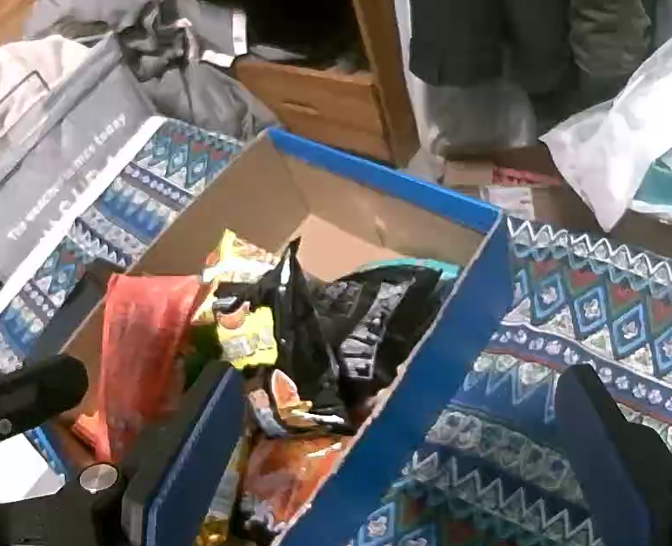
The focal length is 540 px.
Question: Estimate the camera's range to the spot at pixel x=330, y=316. I need it in centimeters.
Answer: 34.2 centimetres.

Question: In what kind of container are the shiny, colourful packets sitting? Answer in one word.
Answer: Box

Question: Which is the closer of the two, the spot at pixel x=469, y=449 or the spot at pixel x=279, y=206?
Answer: The spot at pixel x=469, y=449.

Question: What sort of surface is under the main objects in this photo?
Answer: A blue patterned fabric

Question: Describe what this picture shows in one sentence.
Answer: A gripper's dark jaws reach toward an open cardboard box with blue outer sides, holding colourful packets and a red bag, on a blue patterned cloth in a cluttered room.

Question: What's the depth of the snacks located at x=284, y=343 in this frame? I need it in centimeters.
Answer: 27.0 centimetres.

